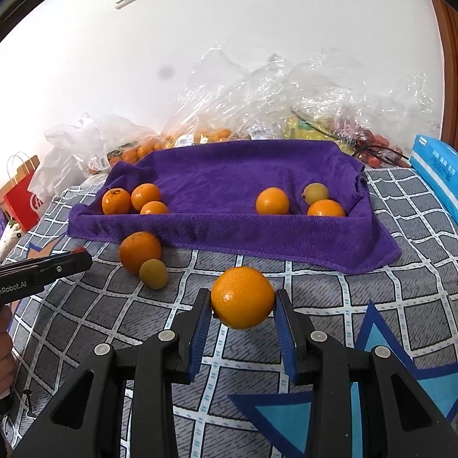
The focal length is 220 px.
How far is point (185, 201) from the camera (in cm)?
26.6
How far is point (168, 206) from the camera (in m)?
0.262
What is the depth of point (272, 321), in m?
0.138
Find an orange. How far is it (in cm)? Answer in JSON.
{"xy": [242, 297], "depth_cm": 10.0}
